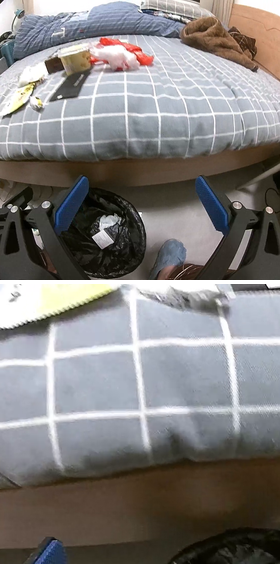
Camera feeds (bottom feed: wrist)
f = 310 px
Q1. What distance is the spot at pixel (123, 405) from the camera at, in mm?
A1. It's 162 millimeters away.

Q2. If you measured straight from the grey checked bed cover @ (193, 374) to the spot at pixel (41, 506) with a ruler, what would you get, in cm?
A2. I get 18.0 centimeters.

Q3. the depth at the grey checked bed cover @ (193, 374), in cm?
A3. Roughly 15.9 centimeters from the viewpoint.

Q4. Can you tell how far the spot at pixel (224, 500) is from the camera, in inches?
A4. Around 10.5 inches.

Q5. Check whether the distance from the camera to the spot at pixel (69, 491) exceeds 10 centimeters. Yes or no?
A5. Yes.

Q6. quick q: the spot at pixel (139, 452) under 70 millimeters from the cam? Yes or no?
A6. No.

